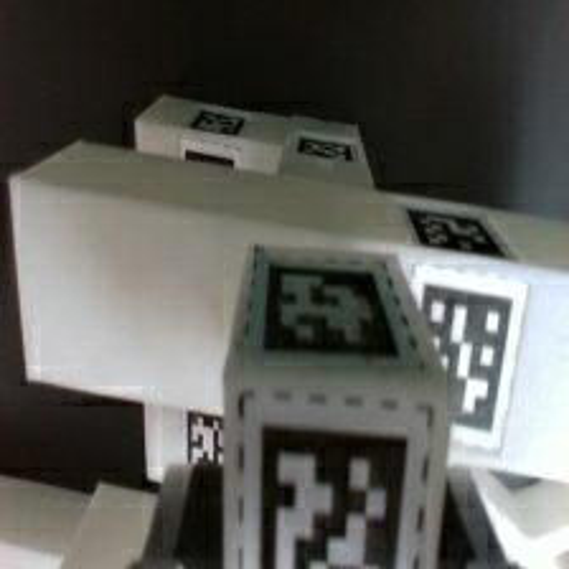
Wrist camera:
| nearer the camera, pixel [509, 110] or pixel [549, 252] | Pixel [549, 252] |
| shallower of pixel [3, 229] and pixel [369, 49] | Pixel [369, 49] |
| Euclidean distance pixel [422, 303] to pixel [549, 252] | 3cm |
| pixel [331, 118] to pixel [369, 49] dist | 2cm |
